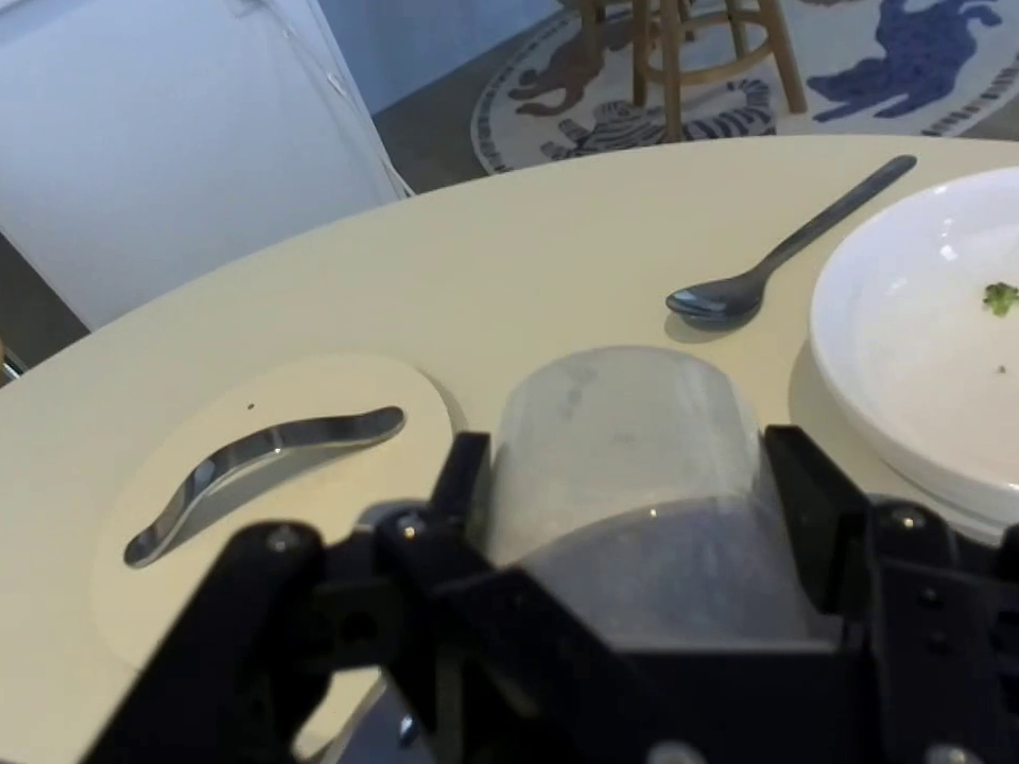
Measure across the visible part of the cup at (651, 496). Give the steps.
Actual size ≈ 5.5 cm
Opposite edges: (490, 507), (775, 489)
Apparent size = sqrt((775 - 490)^2 + (507 - 489)^2) = 286 px
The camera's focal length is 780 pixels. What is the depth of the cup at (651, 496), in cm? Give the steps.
Distance = focal length * actual size / apparent size = 780 * 5.5 / 286 = 15.0 cm
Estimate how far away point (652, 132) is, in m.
2.06
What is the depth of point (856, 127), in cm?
177.1
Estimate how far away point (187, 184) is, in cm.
135.7
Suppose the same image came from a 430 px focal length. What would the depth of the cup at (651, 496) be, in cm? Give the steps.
Distance = focal length * actual size / apparent size = 430 * 5.5 / 286 = 8.3 cm
